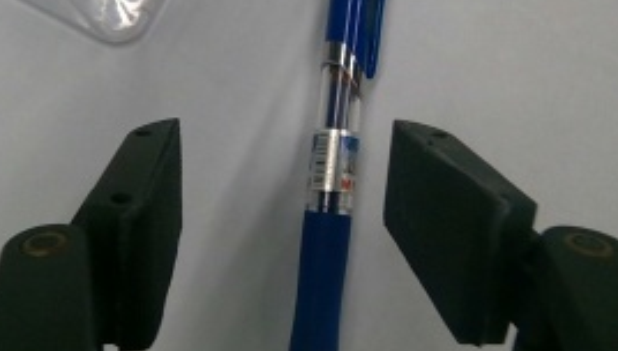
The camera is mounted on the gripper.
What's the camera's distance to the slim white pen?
Not visible

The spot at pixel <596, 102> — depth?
144 mm

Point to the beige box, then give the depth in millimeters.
Not found

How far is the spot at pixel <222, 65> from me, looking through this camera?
135 mm

